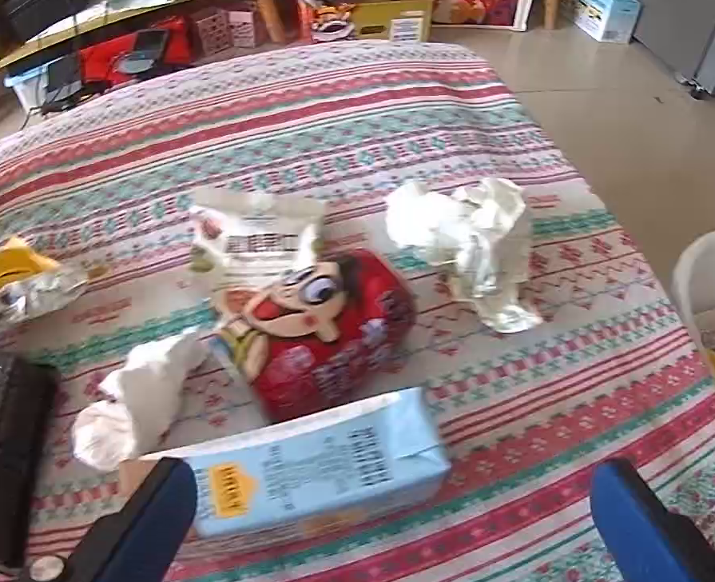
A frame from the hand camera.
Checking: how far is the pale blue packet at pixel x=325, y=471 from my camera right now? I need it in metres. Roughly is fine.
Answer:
0.16 m
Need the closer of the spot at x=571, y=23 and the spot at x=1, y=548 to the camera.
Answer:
the spot at x=1, y=548
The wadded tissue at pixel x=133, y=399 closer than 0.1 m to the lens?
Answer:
no
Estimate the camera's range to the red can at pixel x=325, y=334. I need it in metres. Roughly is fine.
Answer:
0.20 m
